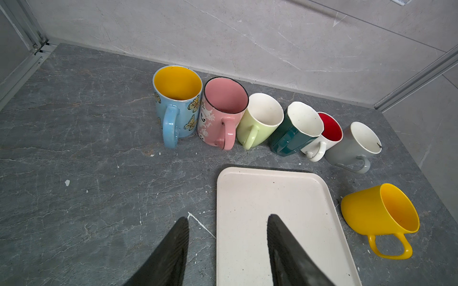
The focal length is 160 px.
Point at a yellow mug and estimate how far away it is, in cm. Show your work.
Position in the image: (381, 215)
Edges: (367, 236), (408, 198)
Size in the image = √((408 − 367)² + (236 − 198)²) = 56 px
True size ≈ 10.7 cm
Depth = focal length × true size / size in the image = 160 × 10.7 / 56 = 30.6 cm
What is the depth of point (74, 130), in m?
0.305
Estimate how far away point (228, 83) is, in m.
0.320
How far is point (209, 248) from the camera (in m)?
0.268
